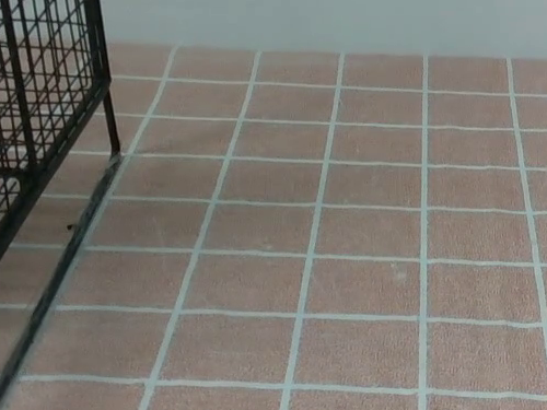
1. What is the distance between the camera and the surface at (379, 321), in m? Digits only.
0.378
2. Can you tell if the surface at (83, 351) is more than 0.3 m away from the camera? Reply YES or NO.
YES
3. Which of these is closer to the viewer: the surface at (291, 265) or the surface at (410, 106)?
surface at (291, 265)
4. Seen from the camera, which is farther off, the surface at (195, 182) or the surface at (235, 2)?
surface at (235, 2)
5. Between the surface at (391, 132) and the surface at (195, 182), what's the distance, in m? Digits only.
0.104
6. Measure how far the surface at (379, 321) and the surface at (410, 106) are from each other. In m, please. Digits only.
0.178
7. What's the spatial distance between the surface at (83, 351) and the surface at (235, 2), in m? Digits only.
0.268
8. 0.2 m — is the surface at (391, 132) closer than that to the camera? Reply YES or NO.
NO
